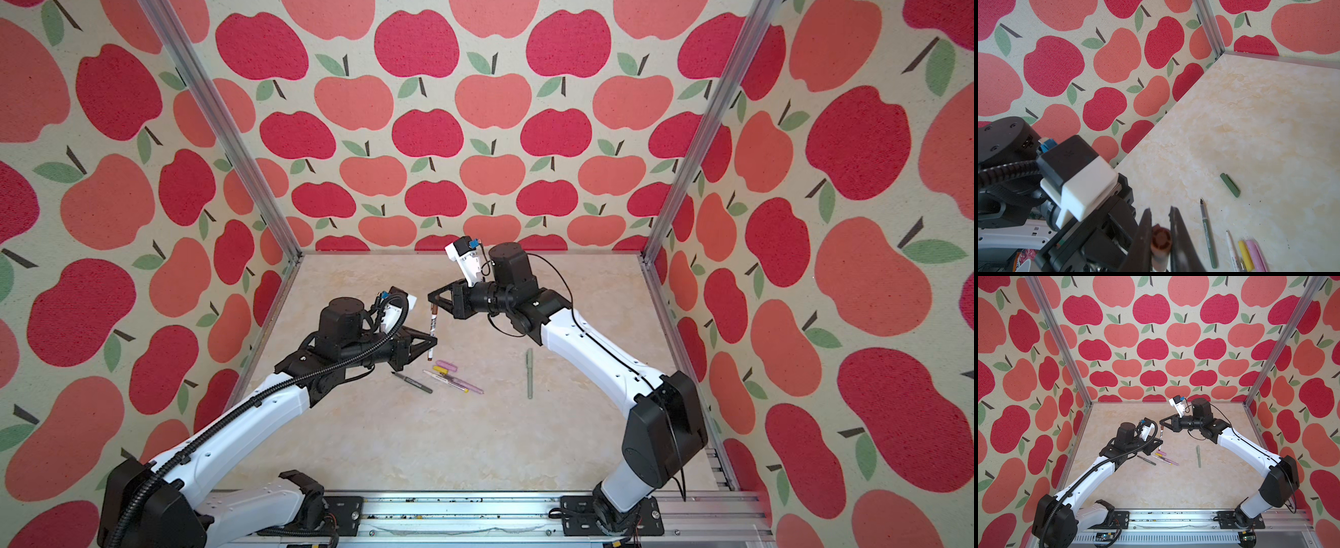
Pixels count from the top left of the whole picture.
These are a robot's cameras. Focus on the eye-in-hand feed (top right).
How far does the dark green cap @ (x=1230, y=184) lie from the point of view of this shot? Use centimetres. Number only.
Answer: 35.3
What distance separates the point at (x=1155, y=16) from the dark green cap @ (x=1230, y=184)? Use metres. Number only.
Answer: 0.567
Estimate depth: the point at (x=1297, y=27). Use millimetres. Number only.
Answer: 387
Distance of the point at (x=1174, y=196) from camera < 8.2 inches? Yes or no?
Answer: no
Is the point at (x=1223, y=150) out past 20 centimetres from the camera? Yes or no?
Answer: yes
